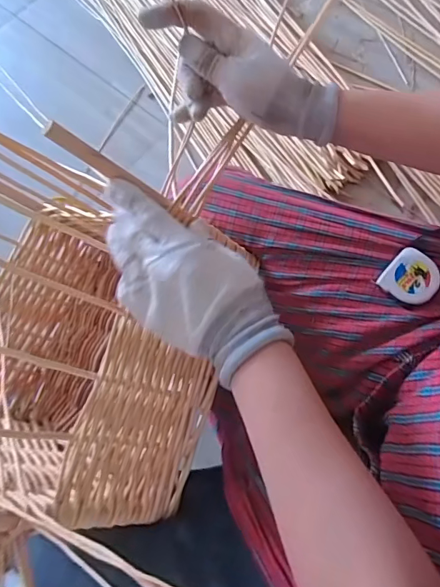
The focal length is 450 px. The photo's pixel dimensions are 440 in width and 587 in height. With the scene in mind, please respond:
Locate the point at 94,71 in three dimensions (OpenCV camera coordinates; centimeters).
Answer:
(-29.9, -54.6, 103.9)

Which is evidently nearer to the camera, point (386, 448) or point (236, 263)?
point (236, 263)

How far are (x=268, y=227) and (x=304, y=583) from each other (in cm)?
30.9

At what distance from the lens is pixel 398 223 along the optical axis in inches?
17.98

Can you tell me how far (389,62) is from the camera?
92.9 centimetres

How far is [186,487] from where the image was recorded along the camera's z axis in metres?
0.495

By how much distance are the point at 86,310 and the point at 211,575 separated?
0.376m

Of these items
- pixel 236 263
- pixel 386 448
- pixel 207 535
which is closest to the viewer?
pixel 236 263

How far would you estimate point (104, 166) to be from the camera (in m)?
0.370

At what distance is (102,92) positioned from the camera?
40.03 inches

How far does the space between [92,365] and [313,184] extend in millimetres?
513

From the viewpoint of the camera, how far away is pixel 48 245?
0.649 meters

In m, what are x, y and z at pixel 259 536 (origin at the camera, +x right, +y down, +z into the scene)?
(0.039, 0.202, 0.428)

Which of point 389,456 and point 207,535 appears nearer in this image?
point 389,456

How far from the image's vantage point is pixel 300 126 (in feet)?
1.195

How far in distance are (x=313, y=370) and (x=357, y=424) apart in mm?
86

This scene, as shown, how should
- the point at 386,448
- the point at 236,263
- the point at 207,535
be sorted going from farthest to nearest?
1. the point at 207,535
2. the point at 386,448
3. the point at 236,263

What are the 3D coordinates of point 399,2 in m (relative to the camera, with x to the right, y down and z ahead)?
(0.439, -0.711, 0.943)

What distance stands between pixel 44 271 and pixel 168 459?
322mm

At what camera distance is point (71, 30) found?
3.522 ft

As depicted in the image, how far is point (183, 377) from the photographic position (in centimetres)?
47.4

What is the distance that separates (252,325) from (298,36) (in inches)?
33.78

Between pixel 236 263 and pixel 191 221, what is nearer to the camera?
pixel 236 263
